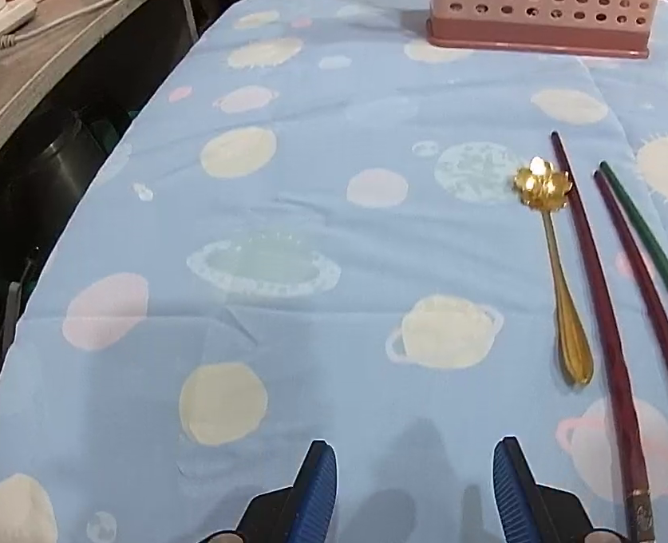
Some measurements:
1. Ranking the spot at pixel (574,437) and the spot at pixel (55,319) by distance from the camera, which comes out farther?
the spot at pixel (55,319)
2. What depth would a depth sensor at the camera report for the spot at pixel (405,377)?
~17.2 centimeters
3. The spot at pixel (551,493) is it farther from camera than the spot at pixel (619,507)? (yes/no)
no
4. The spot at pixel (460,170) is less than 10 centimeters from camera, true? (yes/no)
no
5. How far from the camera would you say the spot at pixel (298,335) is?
~19.0 centimeters
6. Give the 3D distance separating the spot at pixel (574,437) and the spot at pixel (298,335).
~11.0 centimeters
